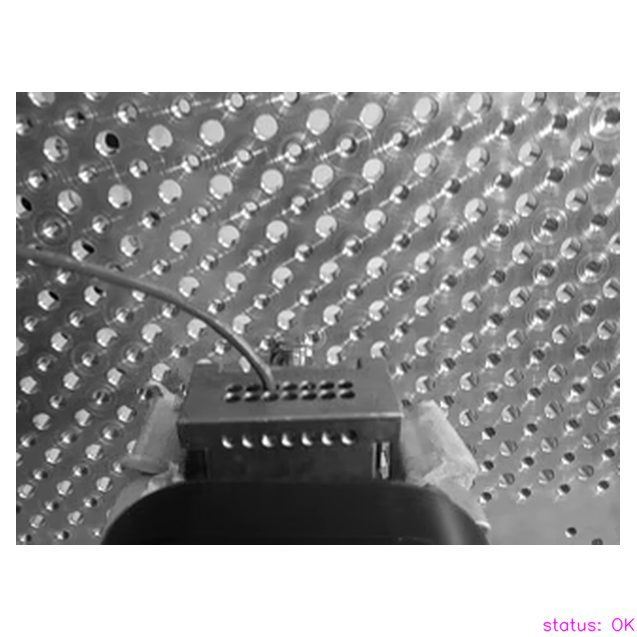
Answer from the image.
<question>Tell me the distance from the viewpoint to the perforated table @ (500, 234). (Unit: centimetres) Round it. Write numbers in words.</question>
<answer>Twenty-four centimetres.</answer>
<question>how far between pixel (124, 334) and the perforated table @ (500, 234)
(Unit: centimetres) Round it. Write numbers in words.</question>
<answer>Sixteen centimetres.</answer>
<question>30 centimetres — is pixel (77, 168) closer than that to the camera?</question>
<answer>Yes.</answer>
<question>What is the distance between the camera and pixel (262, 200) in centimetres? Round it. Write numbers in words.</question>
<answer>Twenty-three centimetres.</answer>
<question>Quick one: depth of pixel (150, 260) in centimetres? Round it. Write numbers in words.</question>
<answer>Twenty-three centimetres.</answer>
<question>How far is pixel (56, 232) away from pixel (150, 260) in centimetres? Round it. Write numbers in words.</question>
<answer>Four centimetres.</answer>
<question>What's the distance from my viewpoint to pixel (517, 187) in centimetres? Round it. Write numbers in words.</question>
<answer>Twenty-three centimetres.</answer>
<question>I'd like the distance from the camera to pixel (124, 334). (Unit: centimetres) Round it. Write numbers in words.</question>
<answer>Twenty-five centimetres.</answer>
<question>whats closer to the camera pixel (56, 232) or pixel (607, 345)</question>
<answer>Pixel (56, 232).</answer>
